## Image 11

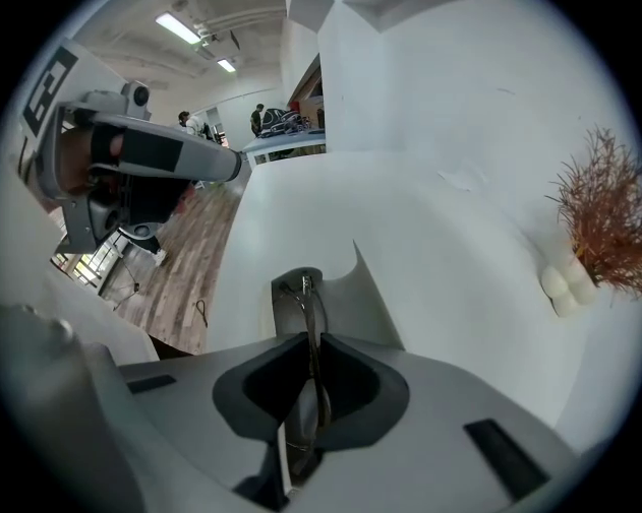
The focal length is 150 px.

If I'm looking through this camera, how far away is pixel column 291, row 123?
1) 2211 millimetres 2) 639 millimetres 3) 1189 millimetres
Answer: 3)
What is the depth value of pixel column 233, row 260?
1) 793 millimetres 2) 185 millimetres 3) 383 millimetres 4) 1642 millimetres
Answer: 2)
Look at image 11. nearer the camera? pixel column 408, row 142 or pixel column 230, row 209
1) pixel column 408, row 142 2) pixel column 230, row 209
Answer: 1)
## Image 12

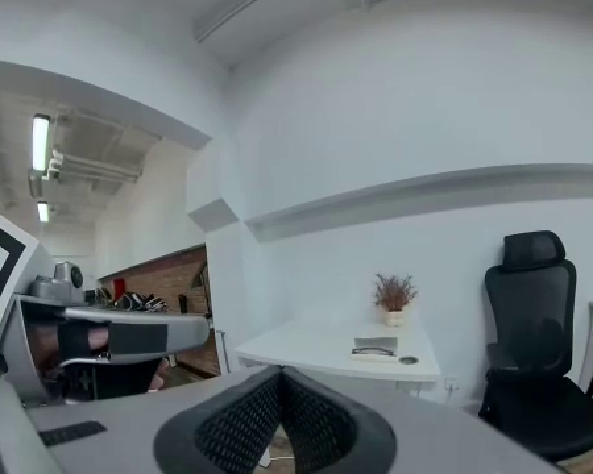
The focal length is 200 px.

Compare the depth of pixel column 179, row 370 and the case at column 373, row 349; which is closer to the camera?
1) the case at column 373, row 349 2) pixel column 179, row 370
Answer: 1)
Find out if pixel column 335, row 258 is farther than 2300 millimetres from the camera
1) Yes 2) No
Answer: 2)
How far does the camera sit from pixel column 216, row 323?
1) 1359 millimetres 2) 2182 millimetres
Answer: 1)
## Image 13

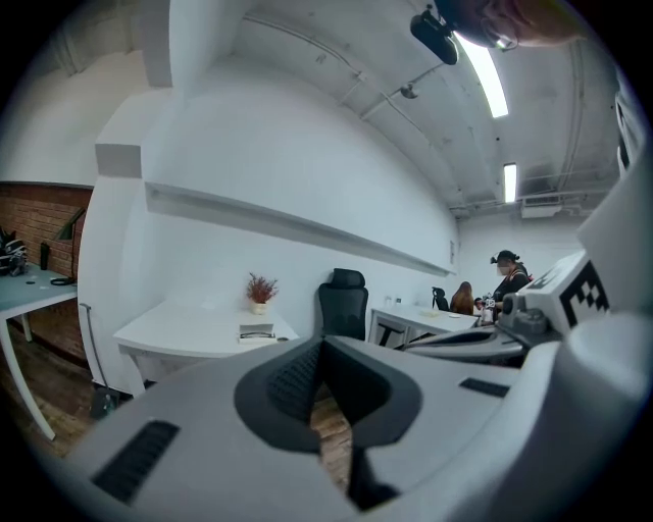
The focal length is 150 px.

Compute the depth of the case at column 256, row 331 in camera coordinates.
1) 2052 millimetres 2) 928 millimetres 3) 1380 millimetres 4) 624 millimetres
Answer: 4)
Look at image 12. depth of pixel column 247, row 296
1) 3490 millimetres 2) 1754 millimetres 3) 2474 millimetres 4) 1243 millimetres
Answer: 4)
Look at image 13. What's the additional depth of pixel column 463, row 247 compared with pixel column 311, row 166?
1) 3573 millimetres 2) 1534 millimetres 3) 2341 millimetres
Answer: 3)
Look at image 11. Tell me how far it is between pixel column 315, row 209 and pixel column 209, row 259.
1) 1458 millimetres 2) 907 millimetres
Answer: 1)
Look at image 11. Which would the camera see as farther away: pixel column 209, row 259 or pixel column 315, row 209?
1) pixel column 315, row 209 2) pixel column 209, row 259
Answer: 2)
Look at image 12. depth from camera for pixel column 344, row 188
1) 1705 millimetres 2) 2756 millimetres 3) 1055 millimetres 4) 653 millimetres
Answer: 3)
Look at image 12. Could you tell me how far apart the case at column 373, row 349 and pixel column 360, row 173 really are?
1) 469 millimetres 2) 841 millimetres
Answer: 2)
